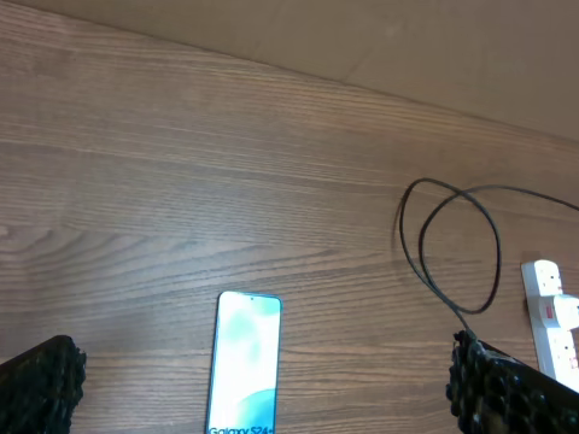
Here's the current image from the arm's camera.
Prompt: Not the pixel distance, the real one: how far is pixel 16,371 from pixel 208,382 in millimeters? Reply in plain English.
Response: The Euclidean distance from pixel 16,371 to pixel 208,382 measures 377 mm.

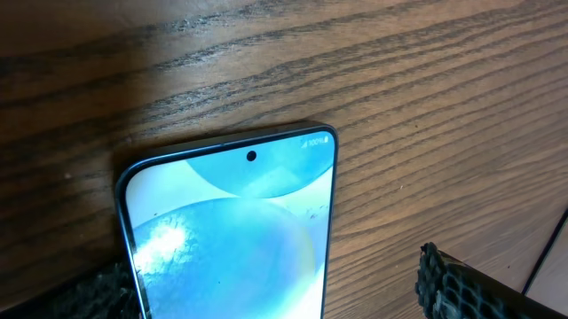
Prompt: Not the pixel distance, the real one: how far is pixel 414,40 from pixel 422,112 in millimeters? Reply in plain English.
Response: The Euclidean distance from pixel 414,40 to pixel 422,112 measures 35 mm.

